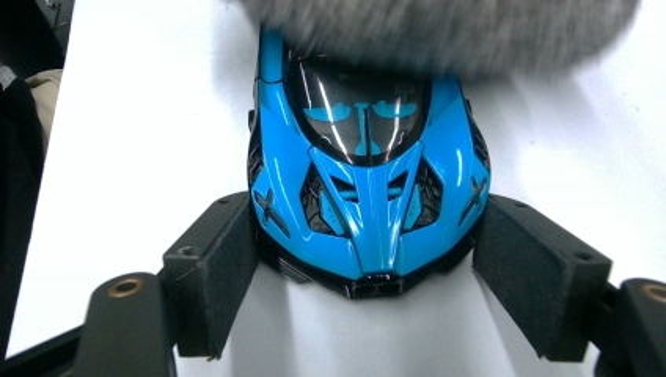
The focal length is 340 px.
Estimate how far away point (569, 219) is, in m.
0.112
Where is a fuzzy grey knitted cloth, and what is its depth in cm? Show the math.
Pixel: (473, 38)
Edge pixels: (286, 38), (614, 38)
Span in the image = 614 - 286 = 328 px
True span ≈ 9.5 cm
Depth = focal length × true span / span in the image = 340 × 9.5 / 328 = 9.8 cm
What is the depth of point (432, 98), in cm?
8.9
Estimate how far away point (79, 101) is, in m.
0.132
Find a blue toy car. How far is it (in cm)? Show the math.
Pixel: (368, 161)
Edge pixels: (250, 147), (483, 208)
Span in the image = √((483 - 250)² + (208 - 147)²) = 241 px
True span ≈ 5.9 cm
Depth = focal length × true span / span in the image = 340 × 5.9 / 241 = 8.3 cm
